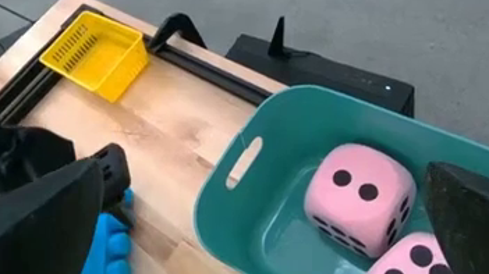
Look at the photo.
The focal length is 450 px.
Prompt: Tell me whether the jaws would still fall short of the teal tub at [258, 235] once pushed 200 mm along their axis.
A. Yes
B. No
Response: A. Yes

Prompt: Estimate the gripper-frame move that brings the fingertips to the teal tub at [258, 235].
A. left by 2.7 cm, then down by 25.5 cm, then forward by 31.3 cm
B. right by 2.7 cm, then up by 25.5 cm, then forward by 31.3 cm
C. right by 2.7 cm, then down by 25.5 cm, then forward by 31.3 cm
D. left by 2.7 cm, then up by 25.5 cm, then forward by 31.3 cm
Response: C. right by 2.7 cm, then down by 25.5 cm, then forward by 31.3 cm

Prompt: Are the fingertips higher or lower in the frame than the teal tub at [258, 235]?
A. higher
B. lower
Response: A. higher

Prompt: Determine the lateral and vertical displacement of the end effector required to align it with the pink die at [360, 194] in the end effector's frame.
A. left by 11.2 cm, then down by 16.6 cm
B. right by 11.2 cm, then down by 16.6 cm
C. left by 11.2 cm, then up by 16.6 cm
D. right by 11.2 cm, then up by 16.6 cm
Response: B. right by 11.2 cm, then down by 16.6 cm

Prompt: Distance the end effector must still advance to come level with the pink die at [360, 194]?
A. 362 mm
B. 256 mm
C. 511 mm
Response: B. 256 mm

